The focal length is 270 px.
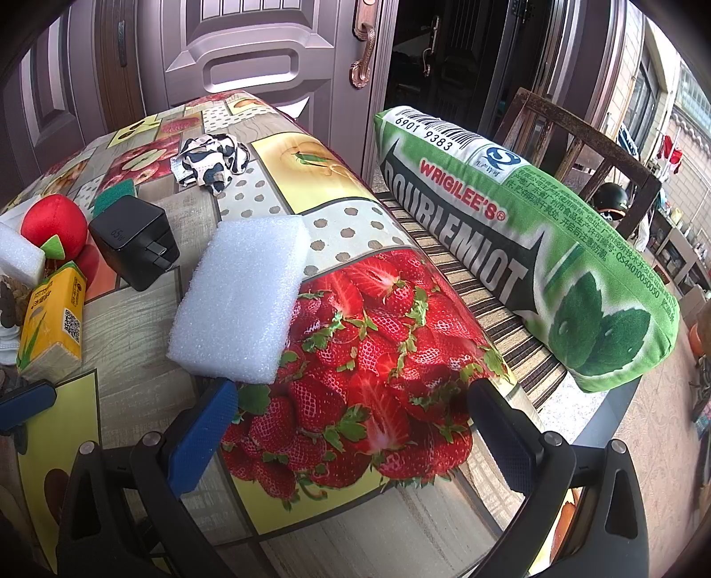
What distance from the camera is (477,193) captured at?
1.184ft

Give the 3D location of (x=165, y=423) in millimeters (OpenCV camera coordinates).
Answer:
(-87, 57, 95)

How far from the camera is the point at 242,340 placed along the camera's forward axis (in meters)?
0.103

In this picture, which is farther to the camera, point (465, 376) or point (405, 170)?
point (405, 170)

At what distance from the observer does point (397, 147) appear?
0.453 meters

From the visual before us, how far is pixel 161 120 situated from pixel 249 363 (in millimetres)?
569

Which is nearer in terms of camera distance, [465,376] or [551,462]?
[551,462]

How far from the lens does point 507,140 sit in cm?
44.3

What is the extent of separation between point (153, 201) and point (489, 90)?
5.295 feet

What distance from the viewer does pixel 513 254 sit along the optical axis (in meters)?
0.330

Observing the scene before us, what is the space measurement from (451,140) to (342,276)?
39.5 centimetres

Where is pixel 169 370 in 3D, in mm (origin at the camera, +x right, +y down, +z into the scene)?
(-92, 35, 111)

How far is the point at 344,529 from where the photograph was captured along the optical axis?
0.247 ft

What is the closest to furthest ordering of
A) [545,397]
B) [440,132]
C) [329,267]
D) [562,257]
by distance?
[329,267], [562,257], [545,397], [440,132]

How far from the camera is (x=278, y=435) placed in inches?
3.83

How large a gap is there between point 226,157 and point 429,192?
0.347 metres

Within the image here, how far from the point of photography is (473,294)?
39.0 centimetres

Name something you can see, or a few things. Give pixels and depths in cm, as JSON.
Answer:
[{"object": "fruit-print table", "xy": [317, 172], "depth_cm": 21.2}, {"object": "loose white foam block", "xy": [242, 298], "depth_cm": 11.4}, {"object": "green pillow", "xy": [533, 248], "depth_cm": 30.0}]
